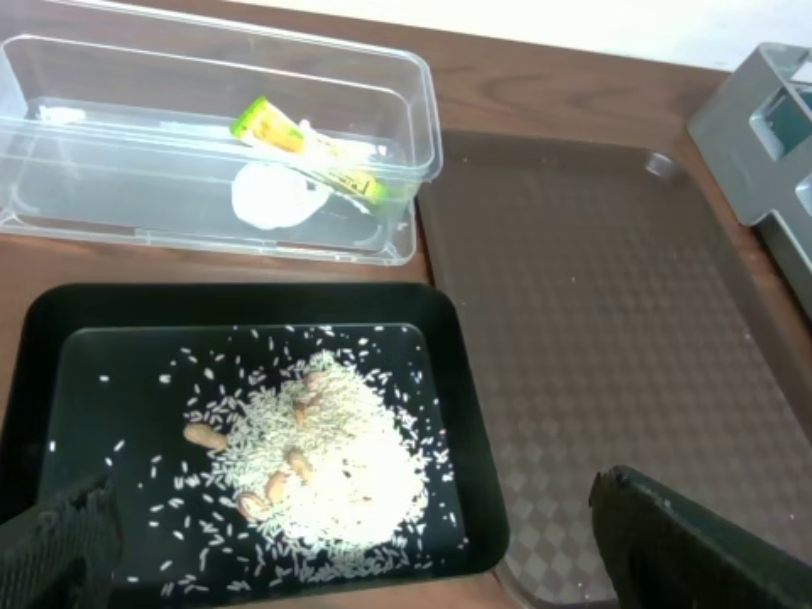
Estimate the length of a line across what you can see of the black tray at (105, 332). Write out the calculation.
Real size ≈ 28.1 cm
Opposite edges: (0, 445), (488, 445)
Size in the image = 488 - 0 = 488 px
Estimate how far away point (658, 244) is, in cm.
50.6
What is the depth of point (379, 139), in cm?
47.4
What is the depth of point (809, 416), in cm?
43.3
